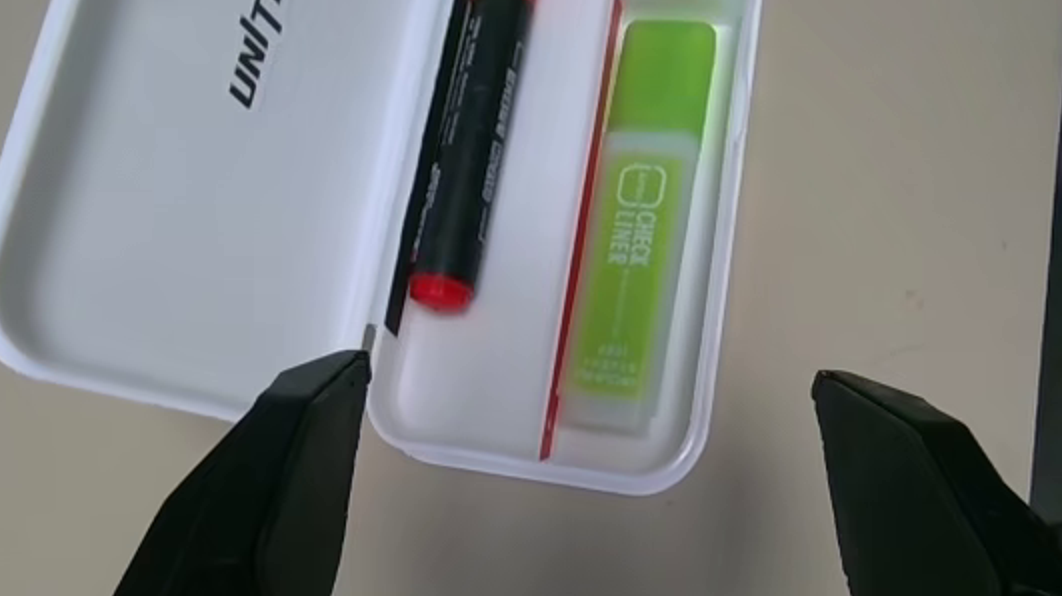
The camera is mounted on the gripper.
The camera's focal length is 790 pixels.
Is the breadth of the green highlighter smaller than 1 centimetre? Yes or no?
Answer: no
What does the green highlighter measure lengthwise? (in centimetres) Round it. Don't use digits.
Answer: eleven centimetres
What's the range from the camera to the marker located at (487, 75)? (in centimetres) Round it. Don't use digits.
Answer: twenty-two centimetres
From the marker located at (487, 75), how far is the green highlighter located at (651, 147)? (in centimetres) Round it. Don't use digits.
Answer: five centimetres
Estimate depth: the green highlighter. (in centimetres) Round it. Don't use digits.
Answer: twenty-one centimetres
